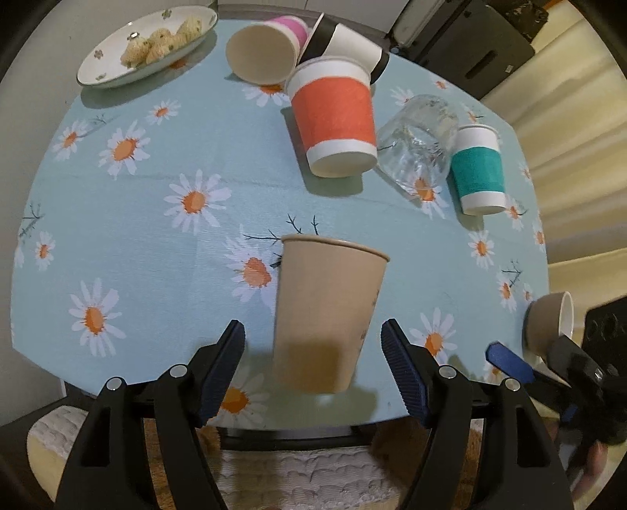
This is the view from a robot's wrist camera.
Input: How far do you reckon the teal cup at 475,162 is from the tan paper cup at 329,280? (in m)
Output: 0.211 m
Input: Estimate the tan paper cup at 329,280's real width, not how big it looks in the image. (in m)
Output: 0.056 m
